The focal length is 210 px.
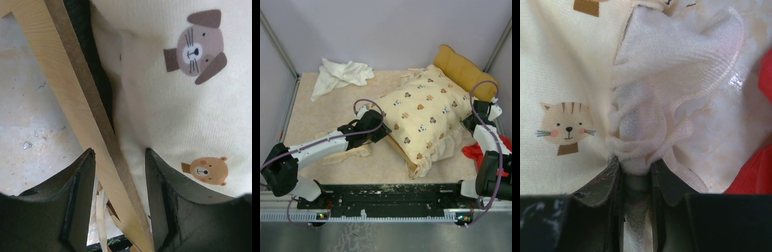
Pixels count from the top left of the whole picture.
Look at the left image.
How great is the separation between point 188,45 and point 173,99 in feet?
0.098

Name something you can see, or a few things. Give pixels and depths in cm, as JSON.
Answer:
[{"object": "cushion", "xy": [184, 105], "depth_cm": 12.0}]

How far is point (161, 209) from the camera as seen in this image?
88 mm

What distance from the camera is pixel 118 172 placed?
0.533 ft

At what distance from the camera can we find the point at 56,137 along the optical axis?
0.234m

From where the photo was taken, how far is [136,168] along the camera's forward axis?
0.165 meters

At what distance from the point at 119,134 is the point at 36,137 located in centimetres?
11.5

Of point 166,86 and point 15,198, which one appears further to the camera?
point 166,86

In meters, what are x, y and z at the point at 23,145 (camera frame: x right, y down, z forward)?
(-0.109, 0.020, 0.213)

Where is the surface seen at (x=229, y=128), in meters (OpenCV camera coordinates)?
(0.064, 0.002, 0.129)

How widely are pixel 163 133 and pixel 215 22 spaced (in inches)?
2.64

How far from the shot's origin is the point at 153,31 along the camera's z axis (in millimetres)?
101

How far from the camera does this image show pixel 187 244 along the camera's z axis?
6.2 cm

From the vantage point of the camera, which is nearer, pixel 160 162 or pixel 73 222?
pixel 73 222

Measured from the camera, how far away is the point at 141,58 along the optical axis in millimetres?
112

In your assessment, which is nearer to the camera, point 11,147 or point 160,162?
point 160,162

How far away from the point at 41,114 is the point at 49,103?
14mm

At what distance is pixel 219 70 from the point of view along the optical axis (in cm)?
11.3
